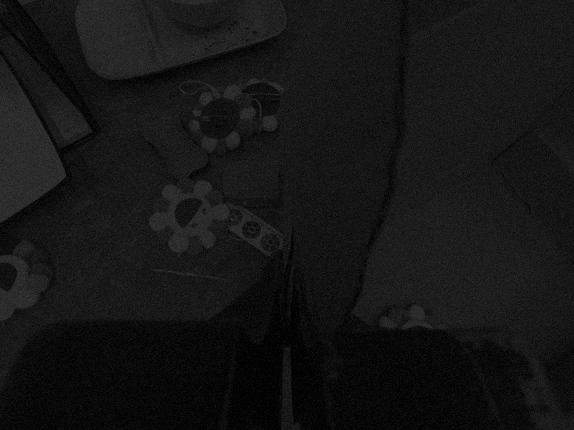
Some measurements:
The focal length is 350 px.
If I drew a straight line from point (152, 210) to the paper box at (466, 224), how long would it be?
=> 30.2cm
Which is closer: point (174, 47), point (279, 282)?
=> point (279, 282)
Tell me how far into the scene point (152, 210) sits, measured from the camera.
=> 33.4cm
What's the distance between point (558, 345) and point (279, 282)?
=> 32.2cm
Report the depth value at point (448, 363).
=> 3.2cm
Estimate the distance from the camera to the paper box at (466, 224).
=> 33.9cm
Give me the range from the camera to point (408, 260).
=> 32.6cm
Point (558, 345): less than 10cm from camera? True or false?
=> false
